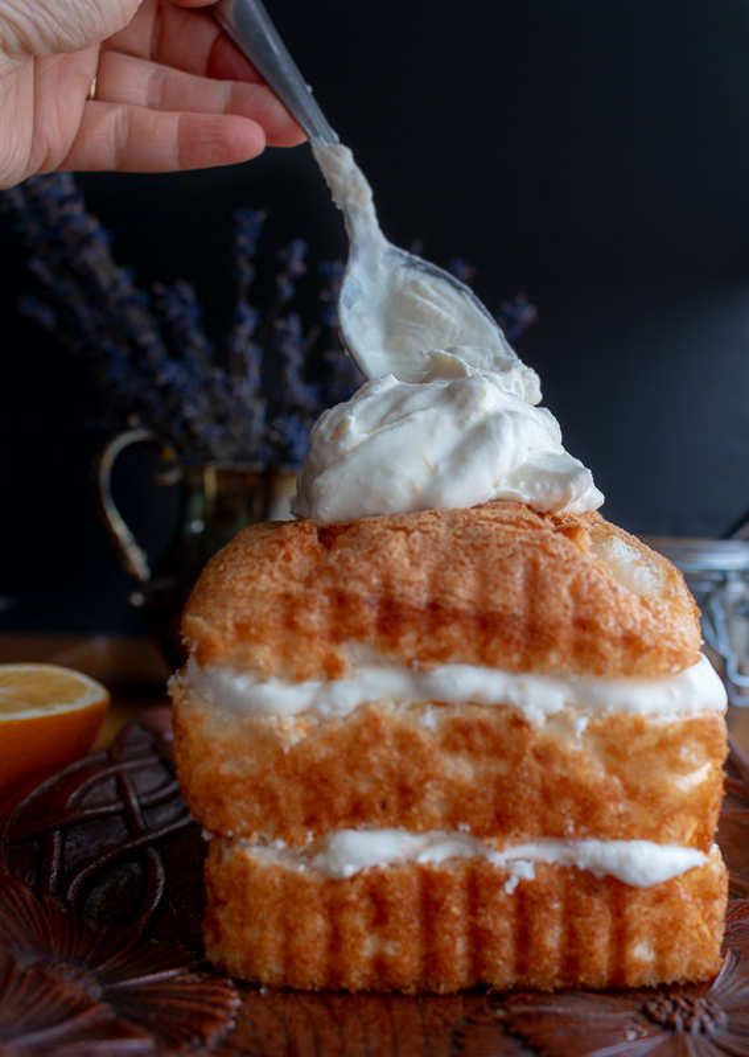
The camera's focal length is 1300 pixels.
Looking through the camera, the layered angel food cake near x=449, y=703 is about 29.6 cm away.
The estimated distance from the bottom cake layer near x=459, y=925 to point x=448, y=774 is 3.7 cm.
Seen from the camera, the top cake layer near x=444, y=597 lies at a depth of 29.4 cm.
